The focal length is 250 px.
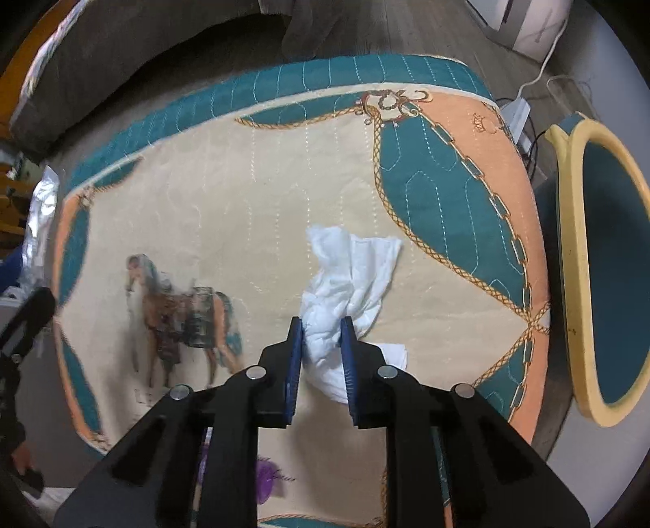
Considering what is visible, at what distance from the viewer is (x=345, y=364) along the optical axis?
9.8cm

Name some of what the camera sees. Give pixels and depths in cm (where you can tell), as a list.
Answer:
- pack [41,211]
- patterned rug [244,195]: 15.1 cm
- purple wrapper [268,479]
- crumpled white tissue [354,268]: 12.3 cm

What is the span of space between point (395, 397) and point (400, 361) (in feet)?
0.19

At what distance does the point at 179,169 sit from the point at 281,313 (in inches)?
5.42

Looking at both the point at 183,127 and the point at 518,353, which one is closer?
the point at 518,353

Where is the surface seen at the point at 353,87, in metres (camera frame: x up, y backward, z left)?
(0.122, -0.139, -0.022)

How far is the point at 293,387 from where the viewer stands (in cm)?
7.9

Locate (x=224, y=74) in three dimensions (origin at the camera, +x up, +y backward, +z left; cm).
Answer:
(50.5, -47.9, 25.4)

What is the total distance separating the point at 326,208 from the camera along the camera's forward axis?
0.458 ft

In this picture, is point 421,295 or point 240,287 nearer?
point 421,295

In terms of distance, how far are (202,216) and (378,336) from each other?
13.5 cm

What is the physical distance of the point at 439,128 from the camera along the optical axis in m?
0.13

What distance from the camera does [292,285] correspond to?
0.14 metres

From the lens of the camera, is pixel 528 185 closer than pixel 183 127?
Yes

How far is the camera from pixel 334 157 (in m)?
0.14

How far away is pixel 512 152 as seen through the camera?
0.12m

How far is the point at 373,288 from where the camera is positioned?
12.5cm

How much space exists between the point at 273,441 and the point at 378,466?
0.07m
